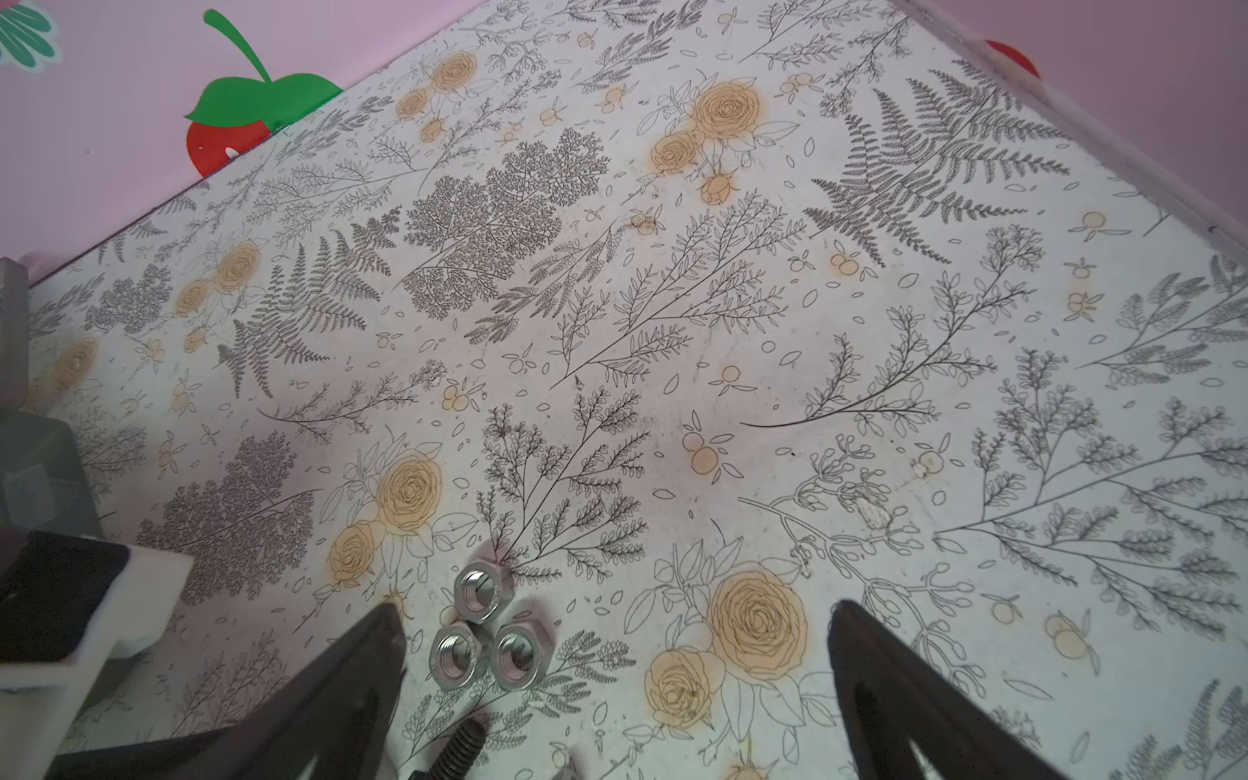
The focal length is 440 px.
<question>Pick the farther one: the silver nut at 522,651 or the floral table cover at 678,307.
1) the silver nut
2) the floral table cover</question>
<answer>2</answer>
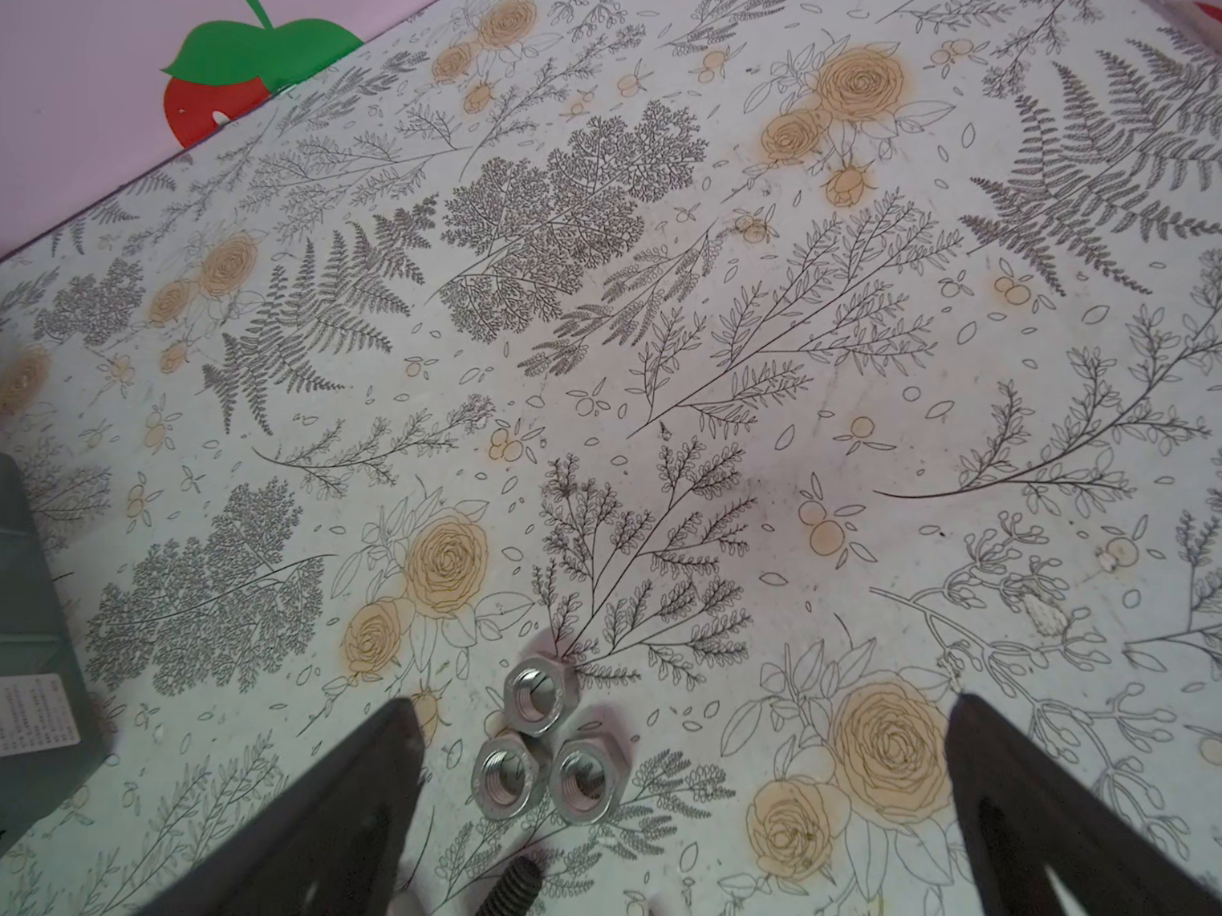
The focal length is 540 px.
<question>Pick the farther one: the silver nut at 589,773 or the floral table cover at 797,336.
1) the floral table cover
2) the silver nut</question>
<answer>1</answer>
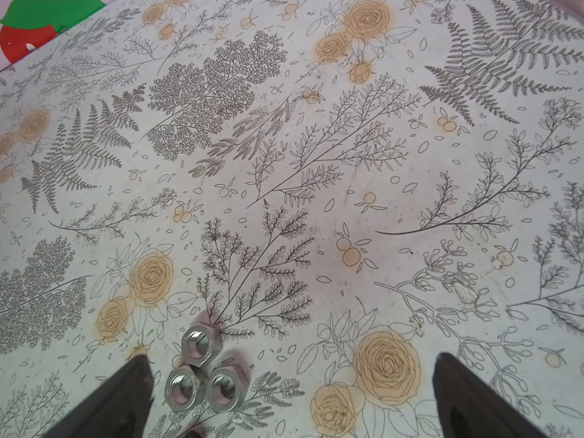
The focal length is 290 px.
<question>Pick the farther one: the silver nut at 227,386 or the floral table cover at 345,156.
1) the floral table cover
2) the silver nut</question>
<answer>1</answer>
